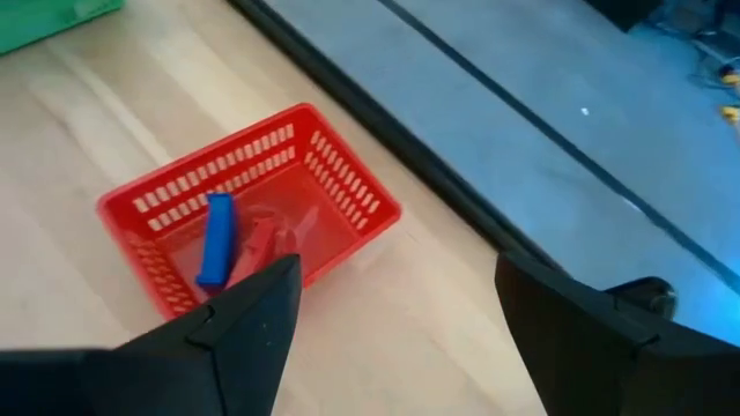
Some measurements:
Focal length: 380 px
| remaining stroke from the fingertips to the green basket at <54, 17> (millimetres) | 247 |
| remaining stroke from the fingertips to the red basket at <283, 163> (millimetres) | 200 |
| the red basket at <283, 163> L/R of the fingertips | left |
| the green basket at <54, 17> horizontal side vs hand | left |
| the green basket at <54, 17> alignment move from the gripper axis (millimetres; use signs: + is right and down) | (-271, -93) |
